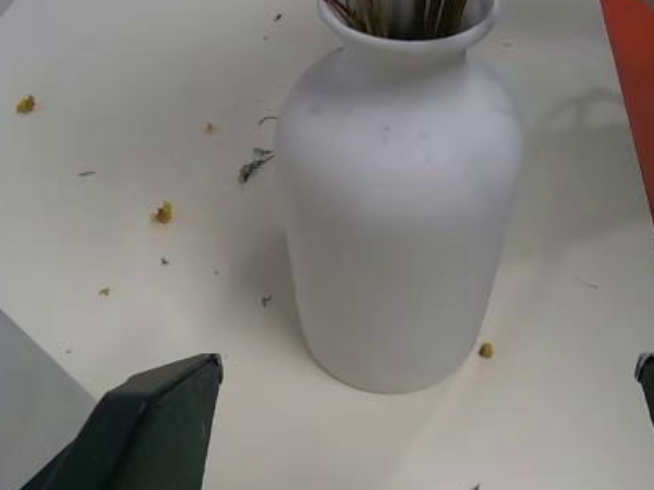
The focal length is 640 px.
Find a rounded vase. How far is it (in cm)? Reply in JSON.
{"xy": [399, 183], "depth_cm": 16.4}
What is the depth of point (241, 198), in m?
0.300
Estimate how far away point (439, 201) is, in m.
0.168
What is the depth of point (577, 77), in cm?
36.0
